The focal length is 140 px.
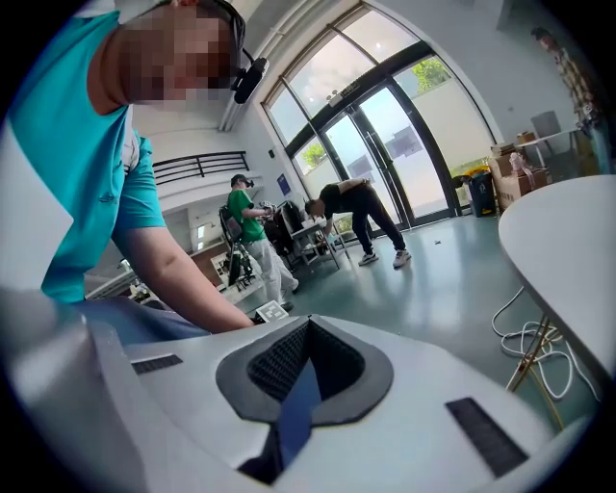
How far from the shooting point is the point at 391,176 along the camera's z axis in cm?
208.9

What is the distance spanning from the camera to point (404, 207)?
7.072 ft

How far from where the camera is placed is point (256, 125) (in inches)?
123.25

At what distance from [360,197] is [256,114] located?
3892 mm

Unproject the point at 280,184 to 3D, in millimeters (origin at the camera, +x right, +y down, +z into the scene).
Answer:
(-689, -1522, 3400)

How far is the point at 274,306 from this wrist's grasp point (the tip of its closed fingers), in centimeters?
32.1

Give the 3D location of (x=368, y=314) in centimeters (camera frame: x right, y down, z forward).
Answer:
(44.8, 51.4, 99.4)

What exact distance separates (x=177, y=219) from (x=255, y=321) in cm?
467.9

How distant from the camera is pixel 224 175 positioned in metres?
3.112

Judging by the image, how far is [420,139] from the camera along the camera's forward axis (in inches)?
61.79

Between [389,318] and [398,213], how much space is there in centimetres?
201.9

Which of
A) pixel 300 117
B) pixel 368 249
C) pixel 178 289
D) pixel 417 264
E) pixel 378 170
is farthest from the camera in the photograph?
pixel 300 117

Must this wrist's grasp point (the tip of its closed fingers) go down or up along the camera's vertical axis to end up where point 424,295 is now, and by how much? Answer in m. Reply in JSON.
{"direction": "down", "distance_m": 0.297}

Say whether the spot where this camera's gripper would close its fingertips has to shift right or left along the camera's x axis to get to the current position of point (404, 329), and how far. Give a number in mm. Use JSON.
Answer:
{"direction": "right", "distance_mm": 575}

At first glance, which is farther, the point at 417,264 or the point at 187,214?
the point at 187,214

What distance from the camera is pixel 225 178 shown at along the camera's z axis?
3.119 m

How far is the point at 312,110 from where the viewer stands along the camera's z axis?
242.2 centimetres

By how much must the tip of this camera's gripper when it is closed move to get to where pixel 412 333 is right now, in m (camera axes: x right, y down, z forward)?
(0.593, 0.441, 0.539)

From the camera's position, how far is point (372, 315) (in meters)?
0.962

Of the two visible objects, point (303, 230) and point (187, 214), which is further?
point (187, 214)

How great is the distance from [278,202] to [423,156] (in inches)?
128.26

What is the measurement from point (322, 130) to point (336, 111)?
0.464 m

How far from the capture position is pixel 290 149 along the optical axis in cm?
311.9

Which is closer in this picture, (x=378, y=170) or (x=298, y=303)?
(x=298, y=303)

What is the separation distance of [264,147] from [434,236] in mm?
4079

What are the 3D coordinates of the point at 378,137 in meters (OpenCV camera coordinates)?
(1.154, -1.792, 1.931)

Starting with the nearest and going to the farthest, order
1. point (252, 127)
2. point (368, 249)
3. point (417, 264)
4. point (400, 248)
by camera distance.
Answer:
1. point (417, 264)
2. point (400, 248)
3. point (368, 249)
4. point (252, 127)
